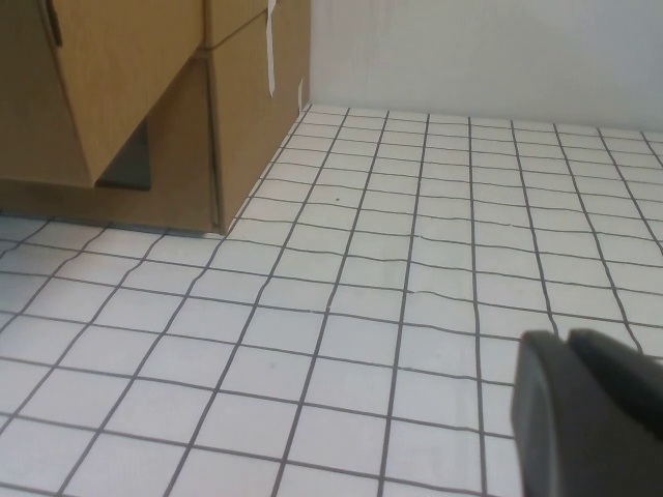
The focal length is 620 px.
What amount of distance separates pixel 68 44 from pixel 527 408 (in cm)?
23.6

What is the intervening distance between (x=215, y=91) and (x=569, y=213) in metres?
0.31

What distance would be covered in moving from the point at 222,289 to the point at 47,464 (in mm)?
160

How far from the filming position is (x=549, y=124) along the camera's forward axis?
733mm

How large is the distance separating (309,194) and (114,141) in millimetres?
266

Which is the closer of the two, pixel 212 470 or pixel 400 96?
pixel 212 470

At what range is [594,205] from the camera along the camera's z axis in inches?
21.88

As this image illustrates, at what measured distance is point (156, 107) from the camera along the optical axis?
1.428 ft

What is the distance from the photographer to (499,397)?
0.35 meters

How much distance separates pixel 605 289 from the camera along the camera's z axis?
0.44 m

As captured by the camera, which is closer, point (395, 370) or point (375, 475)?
point (375, 475)

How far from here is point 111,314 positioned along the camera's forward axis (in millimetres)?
400

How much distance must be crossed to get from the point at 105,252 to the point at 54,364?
0.402ft

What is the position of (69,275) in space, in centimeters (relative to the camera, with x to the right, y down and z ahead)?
(-17.4, 1.4, 43.4)

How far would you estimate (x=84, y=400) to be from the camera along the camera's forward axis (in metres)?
0.34

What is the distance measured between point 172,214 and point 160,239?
2.2 cm

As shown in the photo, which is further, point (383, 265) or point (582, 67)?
point (582, 67)

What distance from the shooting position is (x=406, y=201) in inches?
21.74

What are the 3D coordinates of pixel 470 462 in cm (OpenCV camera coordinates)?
(7.2, 10.1, 30.7)

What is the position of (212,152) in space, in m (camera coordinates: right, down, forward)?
(-0.079, -0.074, 0.449)

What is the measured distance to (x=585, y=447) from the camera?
0.08m

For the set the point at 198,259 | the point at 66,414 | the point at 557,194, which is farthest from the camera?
the point at 557,194

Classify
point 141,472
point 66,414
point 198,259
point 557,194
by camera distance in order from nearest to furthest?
point 141,472 → point 66,414 → point 198,259 → point 557,194
